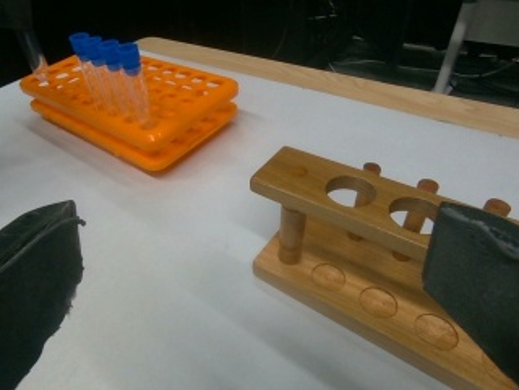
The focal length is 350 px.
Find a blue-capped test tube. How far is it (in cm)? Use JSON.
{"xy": [128, 49], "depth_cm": 25.9}
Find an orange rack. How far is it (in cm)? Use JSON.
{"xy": [193, 109], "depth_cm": 31.7}
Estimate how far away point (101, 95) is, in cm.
31.8
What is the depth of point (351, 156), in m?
0.319
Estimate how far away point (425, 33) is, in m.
1.815
